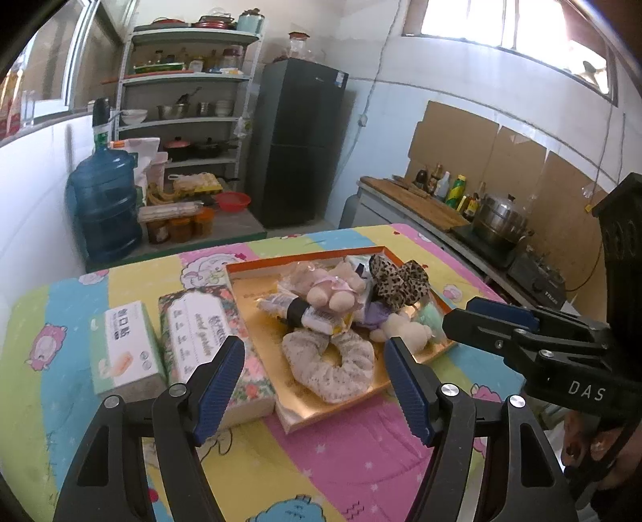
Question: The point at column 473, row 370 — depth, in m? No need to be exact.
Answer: I'd say 0.30 m.

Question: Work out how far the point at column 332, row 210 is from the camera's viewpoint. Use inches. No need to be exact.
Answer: About 95 in from the camera.

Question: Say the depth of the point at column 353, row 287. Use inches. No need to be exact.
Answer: Looks like 11 in.

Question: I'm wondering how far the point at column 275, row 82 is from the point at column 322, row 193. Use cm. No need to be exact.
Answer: Approximately 116 cm.

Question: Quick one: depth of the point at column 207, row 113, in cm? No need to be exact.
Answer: Approximately 157 cm.

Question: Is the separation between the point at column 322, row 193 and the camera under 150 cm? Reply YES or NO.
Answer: NO.

